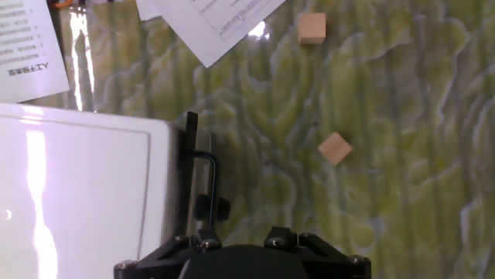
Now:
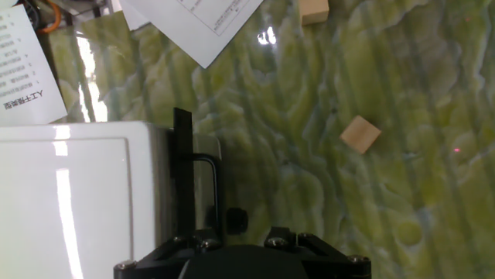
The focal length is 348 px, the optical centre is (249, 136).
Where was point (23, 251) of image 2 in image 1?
[45, 217]
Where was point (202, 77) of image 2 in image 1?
[203, 75]
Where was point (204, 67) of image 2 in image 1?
[206, 66]
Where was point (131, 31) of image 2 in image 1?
[141, 21]
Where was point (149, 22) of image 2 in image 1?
[160, 16]
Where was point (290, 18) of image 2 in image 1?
[290, 36]
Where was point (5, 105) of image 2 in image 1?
[10, 71]
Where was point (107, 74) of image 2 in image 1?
[113, 58]
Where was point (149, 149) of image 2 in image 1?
[167, 145]
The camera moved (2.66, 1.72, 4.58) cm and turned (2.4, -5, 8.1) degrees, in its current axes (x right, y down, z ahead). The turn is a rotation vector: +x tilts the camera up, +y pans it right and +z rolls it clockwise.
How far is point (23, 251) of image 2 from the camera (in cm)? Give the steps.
In image 1: (45, 217)
Lens distortion: small
Corrected for the turn = (45, 217) rotated by (-2.4, 5, -8.1) degrees = (95, 254)
Disparity in x = 95 - 23 = 72 px
Pixels from centre = 95 - 249 = -154 px
Depth = (focal length * move right - pixels from centre * move ahead) / disparity = (348 * 2.66 - (-154) * 4.58) / 72 = (925.68 - (-705.32)) / 72 = 1631 / 72 = 22.7 cm
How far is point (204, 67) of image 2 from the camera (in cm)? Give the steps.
In image 1: (206, 66)
Lens distortion: small
Corrected for the turn = (206, 66) rotated by (-2.4, 5, -8.1) degrees = (228, 86)
Disparity in x = 228 - 204 = 24 px
Pixels from centre = 228 - 249 = -21 px
Depth = (focal length * move right - pixels from centre * move ahead) / disparity = (348 * 2.66 - (-21) * 4.58) / 24 = (925.68 - (-96.18)) / 24 = 1021.86 / 24 = 42.6 cm
